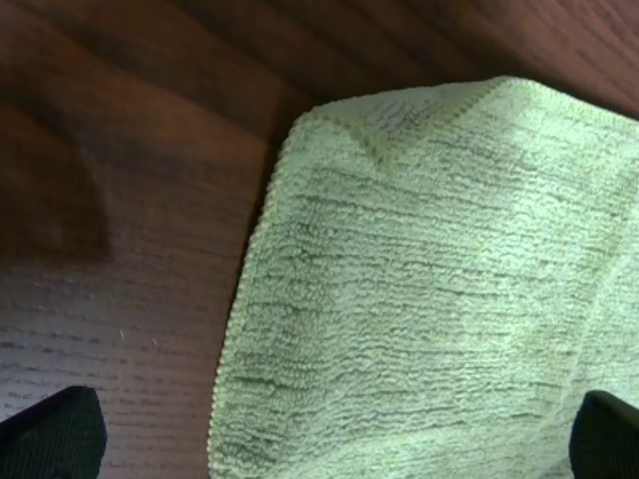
depth of the spot at (x=341, y=20)
Answer in inches. Reply in plain English. Around 5.1 inches.
the depth at the spot at (x=210, y=422) in inches? Reply in plain English. 5.8 inches.
what depth is the spot at (x=346, y=297) at
Answer in inches. Reply in plain English. 5.7 inches or so.
From the camera, how far is the spot at (x=136, y=322) in inches? Reply in plain English. 5.1 inches or so.
Report the depth value at the spot at (x=564, y=220). Answer in inches. Reply in plain English. Approximately 7.0 inches.
How far from the spot at (x=346, y=297) is the spot at (x=136, y=322) in inches? Reply in plain English. That's roughly 2.2 inches.
What is the direct line distance between the spot at (x=210, y=422) and the spot at (x=269, y=362) in inches? Reply in plain English. That's roughly 1.0 inches.
